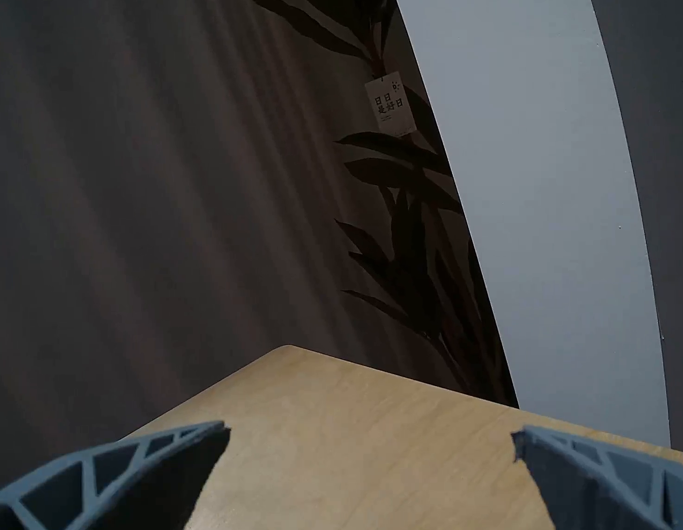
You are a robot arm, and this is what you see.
The surface at <314, 397> has a depth from the camera of 39.1 cm.
The z-distance from the camera to the surface at <258, 25> is 109.1 cm.
From the lens, the surface at <136, 122> is about 94.7 cm away.
The picture puts the surface at <537, 165> at a depth of 43.6 cm.
Of the two, the surface at <559, 454> and the surface at <98, 371>, the one nearest the camera is the surface at <559, 454>.
In the real scene, the surface at <98, 371> and the surface at <314, 397> are separated by 69.9 cm, point to point.
The estimated depth of the surface at <401, 186> from the camera is 92.8 cm.
The surface at <136, 122> lies at a distance from the surface at <537, 165> of about 83.0 cm.
